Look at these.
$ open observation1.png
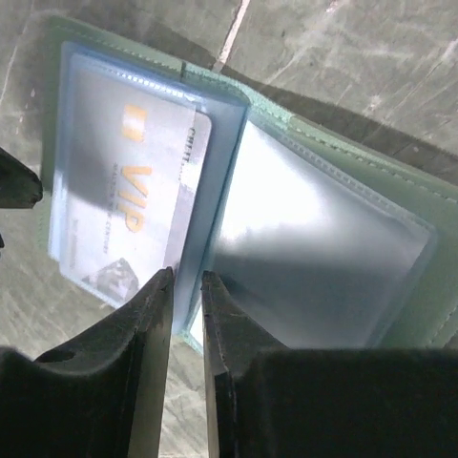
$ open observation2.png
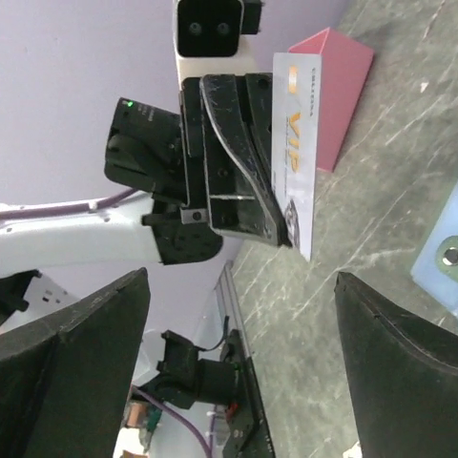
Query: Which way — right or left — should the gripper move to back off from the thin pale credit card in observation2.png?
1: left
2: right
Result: 1
